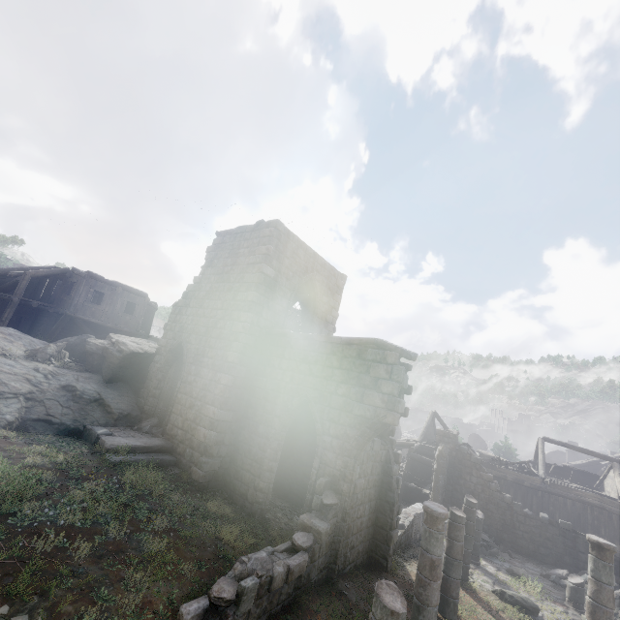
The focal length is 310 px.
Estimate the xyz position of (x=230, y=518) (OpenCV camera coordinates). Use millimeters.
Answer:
(-2363, 6171, 9164)

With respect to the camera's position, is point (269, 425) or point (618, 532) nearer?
point (269, 425)

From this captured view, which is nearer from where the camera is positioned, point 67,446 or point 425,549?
point 425,549

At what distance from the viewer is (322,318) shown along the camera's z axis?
1589 cm

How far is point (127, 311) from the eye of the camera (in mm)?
25281

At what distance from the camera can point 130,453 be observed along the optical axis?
1080 centimetres

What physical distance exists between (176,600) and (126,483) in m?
3.68

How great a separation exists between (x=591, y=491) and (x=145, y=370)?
106ft

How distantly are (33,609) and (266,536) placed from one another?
5836 mm

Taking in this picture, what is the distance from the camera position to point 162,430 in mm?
12789

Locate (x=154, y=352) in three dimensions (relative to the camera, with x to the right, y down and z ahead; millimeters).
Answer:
(-8119, 2200, 16188)

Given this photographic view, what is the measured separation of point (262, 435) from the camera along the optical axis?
11172 millimetres

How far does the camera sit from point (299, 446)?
1376 centimetres

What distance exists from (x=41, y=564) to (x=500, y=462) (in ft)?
95.5

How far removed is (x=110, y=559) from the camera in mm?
6086

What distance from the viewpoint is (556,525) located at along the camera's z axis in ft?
57.6

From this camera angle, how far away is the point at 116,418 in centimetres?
1306

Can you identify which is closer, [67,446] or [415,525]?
[67,446]

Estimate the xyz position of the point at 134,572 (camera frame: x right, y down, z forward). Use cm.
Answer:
(-331, 494, 584)

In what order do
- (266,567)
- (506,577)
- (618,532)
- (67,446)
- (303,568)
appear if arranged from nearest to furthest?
(266,567)
(303,568)
(67,446)
(506,577)
(618,532)

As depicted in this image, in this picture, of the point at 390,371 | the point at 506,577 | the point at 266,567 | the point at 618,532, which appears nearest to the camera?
the point at 266,567

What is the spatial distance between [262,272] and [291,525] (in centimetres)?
934

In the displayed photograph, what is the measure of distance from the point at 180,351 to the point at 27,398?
5.52m
